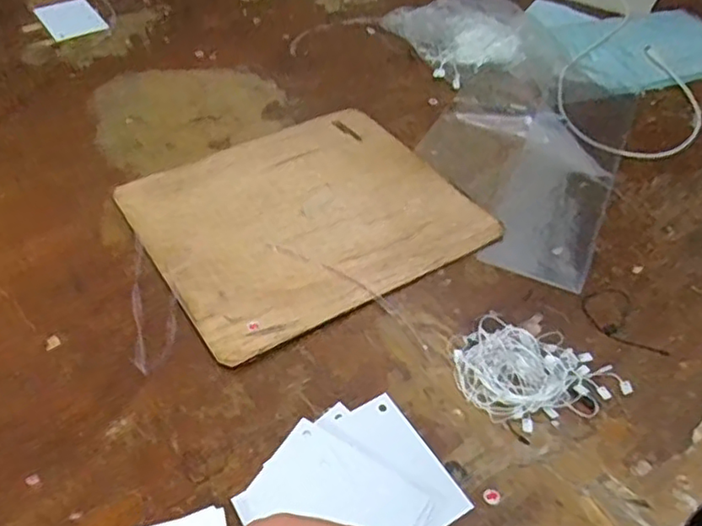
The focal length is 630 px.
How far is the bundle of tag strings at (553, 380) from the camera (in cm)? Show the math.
Opposite edges: (463, 337), (592, 417)
Actual size ≈ 11.3 cm
Apparent size = √((592 - 463)² + (417 - 337)²) = 152 px
Depth = focal length · actual size / apparent size = 630 · 11.3 / 152 = 46.8 cm
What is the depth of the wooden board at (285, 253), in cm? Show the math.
Opposite edges: (113, 192), (501, 232)
Actual size ≈ 36.9 cm
Apparent size = √((501 - 113)² + (232 - 192)²) = 390 px
Depth = focal length · actual size / apparent size = 630 · 36.9 / 390 = 59.6 cm
